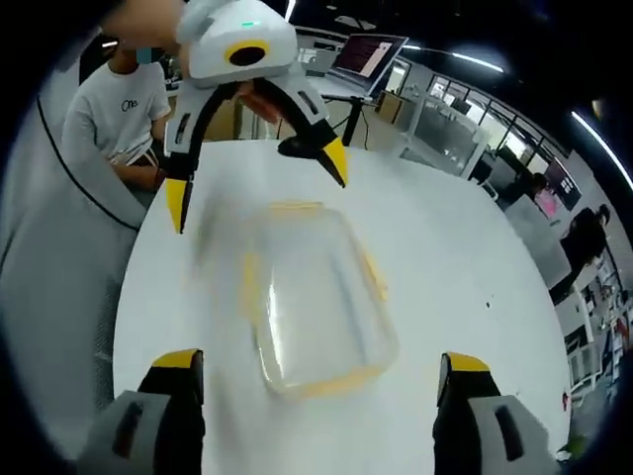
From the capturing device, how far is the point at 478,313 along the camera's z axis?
0.915ft

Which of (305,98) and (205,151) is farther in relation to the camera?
(205,151)

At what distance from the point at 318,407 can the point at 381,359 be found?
0.295ft

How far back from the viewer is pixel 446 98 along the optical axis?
2.881 metres

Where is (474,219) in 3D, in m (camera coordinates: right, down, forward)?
(0.460, -0.092, 0.480)

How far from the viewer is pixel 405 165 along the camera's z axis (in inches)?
21.49

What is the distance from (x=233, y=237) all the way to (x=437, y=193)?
52.2 centimetres

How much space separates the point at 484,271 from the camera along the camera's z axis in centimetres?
35.1

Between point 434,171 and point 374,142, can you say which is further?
point 374,142

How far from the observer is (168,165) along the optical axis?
13.2cm

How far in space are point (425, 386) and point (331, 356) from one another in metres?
0.133

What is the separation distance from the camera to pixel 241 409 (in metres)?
0.150

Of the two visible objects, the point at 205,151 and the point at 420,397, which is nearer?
the point at 420,397

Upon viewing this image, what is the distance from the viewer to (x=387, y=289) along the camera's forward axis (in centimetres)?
27.2

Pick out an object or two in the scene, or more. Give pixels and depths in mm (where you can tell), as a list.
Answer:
- white shirt [123,103]
- yellow latch [374,277]: 278 mm

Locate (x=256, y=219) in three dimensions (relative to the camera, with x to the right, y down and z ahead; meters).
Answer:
(-0.089, -0.046, 0.296)

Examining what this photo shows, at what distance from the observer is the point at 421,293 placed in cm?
28.0

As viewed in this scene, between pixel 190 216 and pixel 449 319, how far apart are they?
427mm
